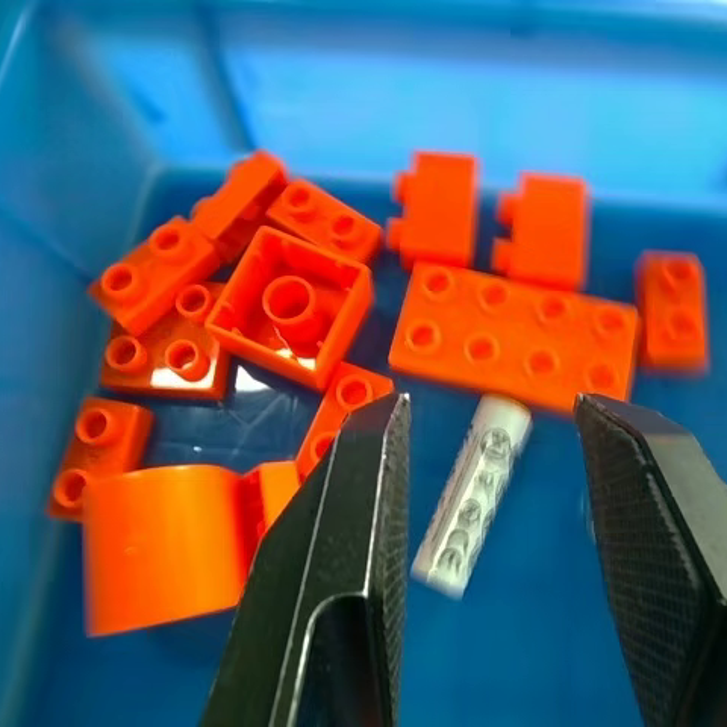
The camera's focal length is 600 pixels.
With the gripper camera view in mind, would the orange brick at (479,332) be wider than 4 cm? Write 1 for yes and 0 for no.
0
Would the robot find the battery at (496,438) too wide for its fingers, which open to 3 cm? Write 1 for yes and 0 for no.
0
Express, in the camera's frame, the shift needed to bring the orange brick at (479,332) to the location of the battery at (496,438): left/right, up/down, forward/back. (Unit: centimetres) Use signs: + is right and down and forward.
(0.4, 2.7, -0.4)
